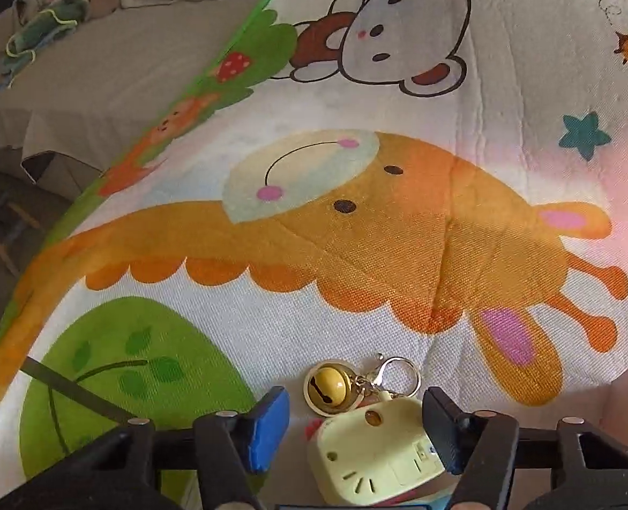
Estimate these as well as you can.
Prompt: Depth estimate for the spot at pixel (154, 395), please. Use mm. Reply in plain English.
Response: The spot at pixel (154, 395) appears at a camera distance of 190 millimetres.

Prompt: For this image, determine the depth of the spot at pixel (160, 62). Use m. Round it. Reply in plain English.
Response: The distance from the camera to the spot at pixel (160, 62) is 0.67 metres.

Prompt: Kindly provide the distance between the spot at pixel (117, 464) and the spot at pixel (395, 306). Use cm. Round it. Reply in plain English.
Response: The segment joining the spot at pixel (117, 464) and the spot at pixel (395, 306) has a length of 17 centimetres.

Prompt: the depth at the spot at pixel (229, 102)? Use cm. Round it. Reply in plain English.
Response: Measured from the camera, the spot at pixel (229, 102) is 49 centimetres away.

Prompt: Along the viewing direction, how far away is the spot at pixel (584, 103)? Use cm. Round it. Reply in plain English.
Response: The estimated depth of the spot at pixel (584, 103) from the camera is 27 centimetres.

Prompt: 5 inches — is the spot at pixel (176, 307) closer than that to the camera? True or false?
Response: false

